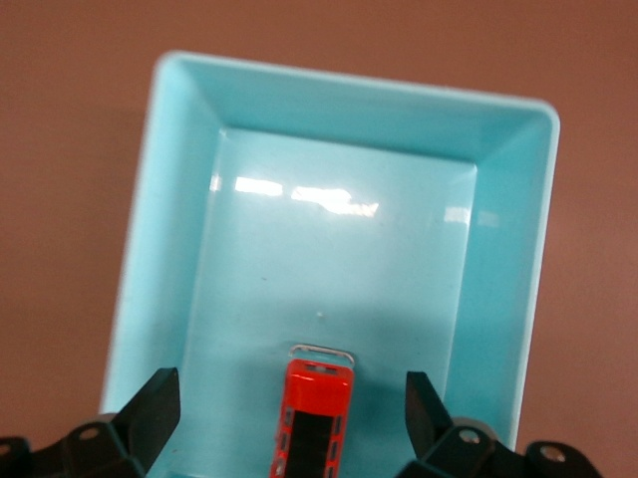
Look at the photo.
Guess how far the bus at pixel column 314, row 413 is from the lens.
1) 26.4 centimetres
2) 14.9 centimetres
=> 1)
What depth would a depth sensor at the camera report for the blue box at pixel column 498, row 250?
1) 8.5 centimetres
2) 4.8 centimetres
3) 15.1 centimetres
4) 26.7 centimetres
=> 4)
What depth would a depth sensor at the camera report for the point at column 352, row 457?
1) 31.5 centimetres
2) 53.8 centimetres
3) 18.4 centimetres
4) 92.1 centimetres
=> 1)
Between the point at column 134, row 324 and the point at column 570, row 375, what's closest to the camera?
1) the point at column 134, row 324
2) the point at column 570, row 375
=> 1)
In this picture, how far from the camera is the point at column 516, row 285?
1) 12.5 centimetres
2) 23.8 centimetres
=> 2)
